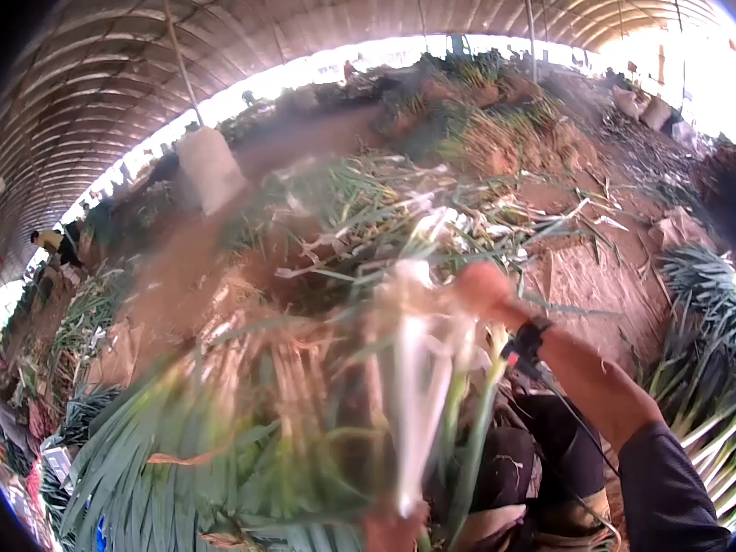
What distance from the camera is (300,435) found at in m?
0.522

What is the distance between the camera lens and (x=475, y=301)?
14.49 inches

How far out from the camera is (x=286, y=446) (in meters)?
0.502

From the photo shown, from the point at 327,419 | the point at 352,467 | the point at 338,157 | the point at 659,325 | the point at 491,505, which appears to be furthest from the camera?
the point at 338,157

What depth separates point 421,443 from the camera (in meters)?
0.316

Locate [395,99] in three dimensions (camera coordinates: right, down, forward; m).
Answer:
(0.245, -1.710, 2.361)

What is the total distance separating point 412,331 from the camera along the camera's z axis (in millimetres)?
341

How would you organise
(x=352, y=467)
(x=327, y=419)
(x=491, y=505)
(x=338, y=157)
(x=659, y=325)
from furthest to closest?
(x=338, y=157) > (x=659, y=325) > (x=327, y=419) > (x=352, y=467) > (x=491, y=505)

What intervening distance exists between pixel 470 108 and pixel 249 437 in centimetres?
225.7

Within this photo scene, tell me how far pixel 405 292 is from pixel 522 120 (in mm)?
1876

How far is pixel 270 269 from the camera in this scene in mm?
1526

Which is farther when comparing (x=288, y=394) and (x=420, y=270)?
(x=420, y=270)

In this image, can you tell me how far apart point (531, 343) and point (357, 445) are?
406 millimetres

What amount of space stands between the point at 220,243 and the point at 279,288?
2.871ft

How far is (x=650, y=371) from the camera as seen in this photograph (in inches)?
22.21

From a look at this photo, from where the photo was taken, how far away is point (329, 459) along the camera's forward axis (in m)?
0.487

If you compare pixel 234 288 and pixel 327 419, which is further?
pixel 234 288

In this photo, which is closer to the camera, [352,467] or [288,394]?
[352,467]

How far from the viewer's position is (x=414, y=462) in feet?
0.975

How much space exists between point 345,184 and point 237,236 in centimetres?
82.3

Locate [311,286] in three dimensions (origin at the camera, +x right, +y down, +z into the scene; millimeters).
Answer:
(-263, 46, 1309)

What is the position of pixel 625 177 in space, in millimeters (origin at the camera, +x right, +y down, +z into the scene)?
(1775, -724, 1262)

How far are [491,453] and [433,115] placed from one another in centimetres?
232.8
